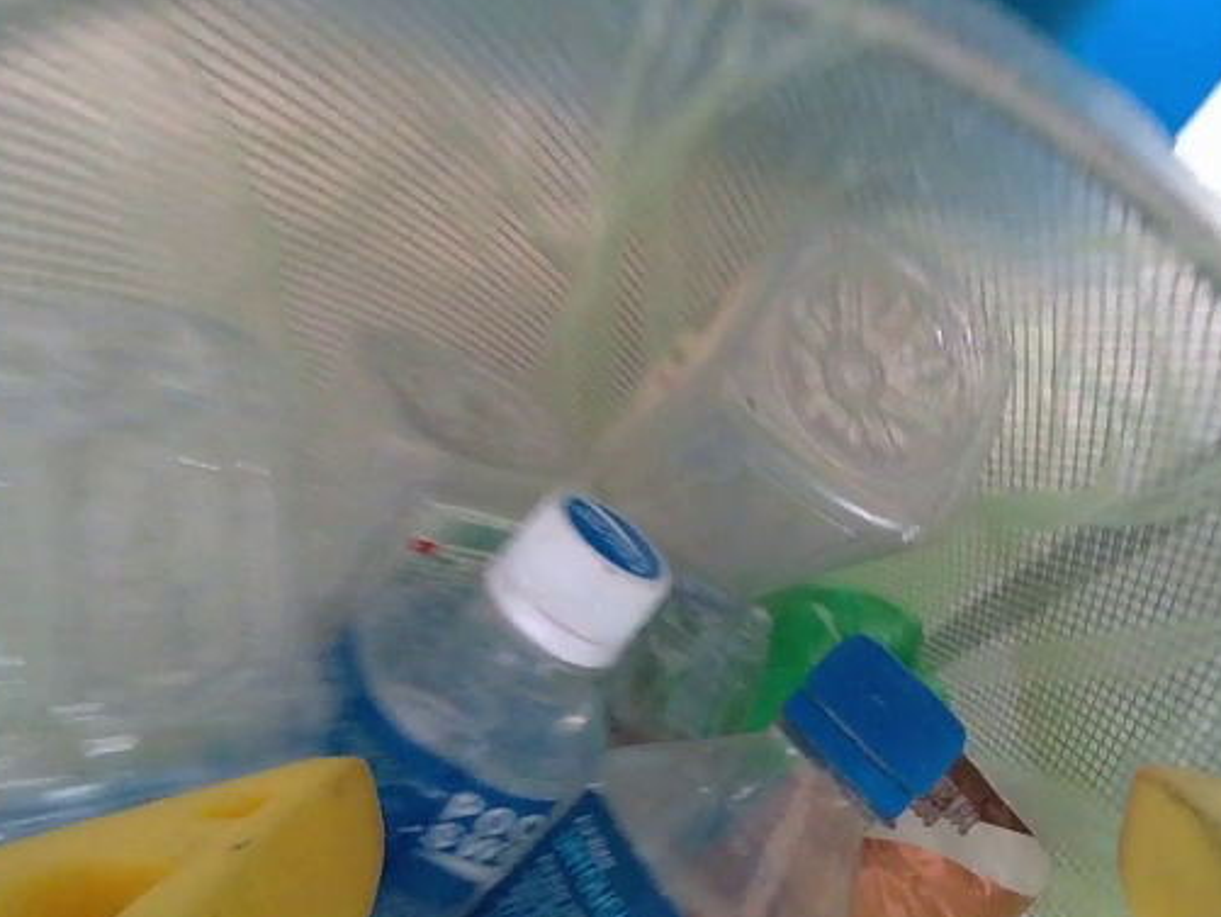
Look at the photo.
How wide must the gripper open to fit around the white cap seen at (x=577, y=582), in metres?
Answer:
0.030m or so.
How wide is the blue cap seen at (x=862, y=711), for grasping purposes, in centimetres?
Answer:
3.0cm
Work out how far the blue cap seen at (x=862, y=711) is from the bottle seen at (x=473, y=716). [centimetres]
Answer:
About 7.0cm, straight-line.
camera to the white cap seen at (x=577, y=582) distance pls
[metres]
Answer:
Maybe 0.174m.
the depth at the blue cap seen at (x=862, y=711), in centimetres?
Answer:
That's 17.5cm.
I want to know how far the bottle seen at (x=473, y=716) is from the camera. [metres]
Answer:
Close to 0.171m.
